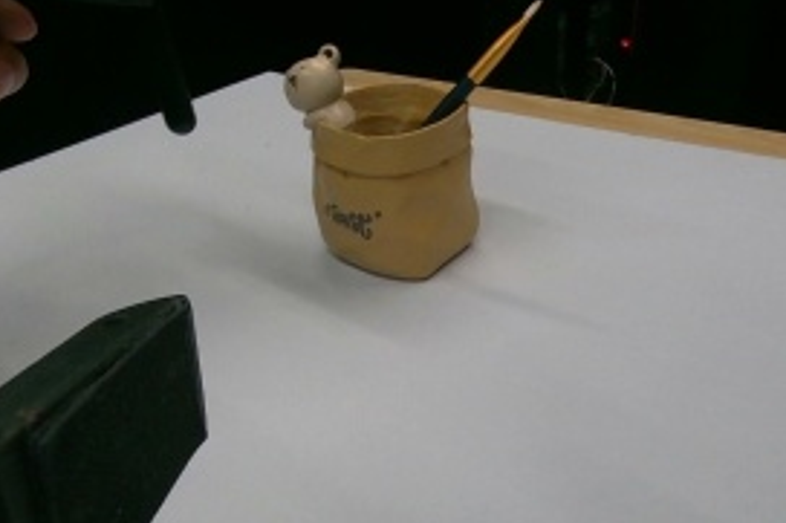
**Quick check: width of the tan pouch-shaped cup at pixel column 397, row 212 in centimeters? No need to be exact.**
around 8 centimeters

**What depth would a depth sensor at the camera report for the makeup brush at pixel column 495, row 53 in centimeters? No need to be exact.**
around 28 centimeters

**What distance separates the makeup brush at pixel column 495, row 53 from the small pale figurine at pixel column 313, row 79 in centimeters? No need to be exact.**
around 8 centimeters

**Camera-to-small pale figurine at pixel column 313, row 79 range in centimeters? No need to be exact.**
around 28 centimeters

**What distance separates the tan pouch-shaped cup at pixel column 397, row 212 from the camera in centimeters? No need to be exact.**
around 29 centimeters

